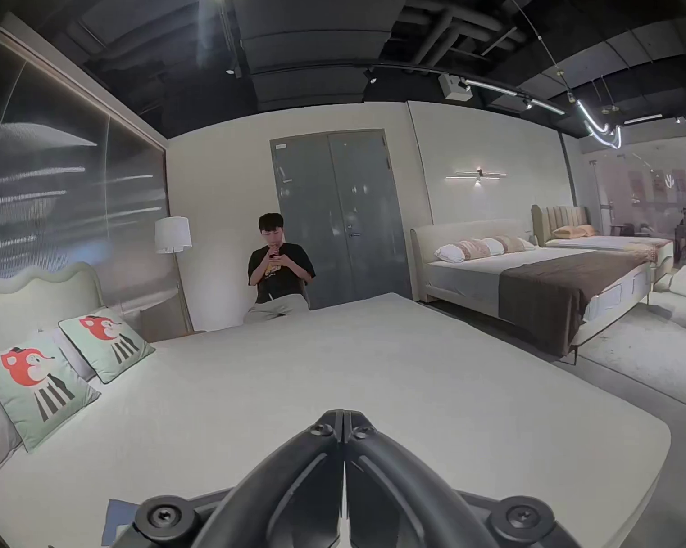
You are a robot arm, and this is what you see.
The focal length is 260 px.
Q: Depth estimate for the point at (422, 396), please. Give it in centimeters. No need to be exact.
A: The point at (422, 396) sits about 47 cm away.
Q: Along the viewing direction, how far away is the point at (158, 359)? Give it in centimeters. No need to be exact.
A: Depth: 99 cm.
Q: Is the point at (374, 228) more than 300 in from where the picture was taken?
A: no
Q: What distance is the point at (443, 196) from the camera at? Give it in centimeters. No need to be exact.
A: Approximately 323 cm.
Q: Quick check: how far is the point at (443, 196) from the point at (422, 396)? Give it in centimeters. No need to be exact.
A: They're about 328 cm apart.
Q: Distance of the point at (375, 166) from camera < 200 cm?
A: no
